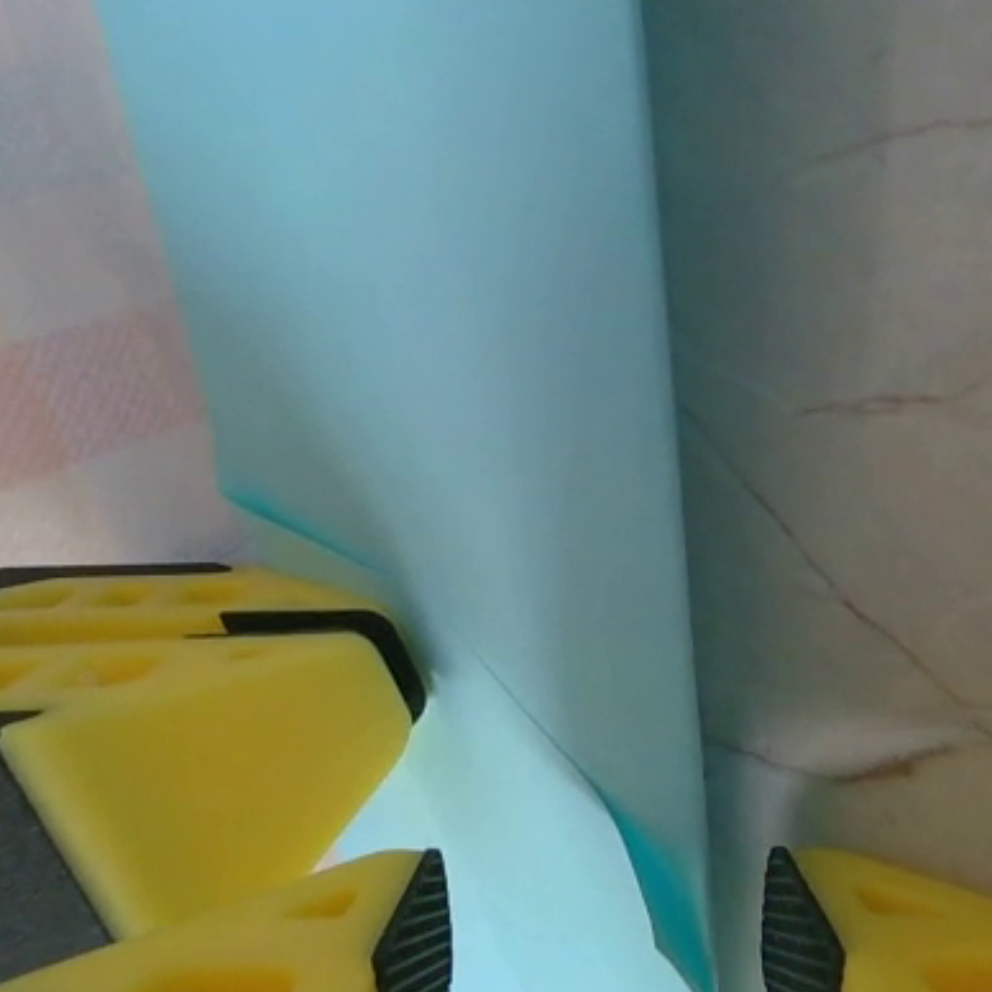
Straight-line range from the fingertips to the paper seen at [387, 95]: 7.5 centimetres.
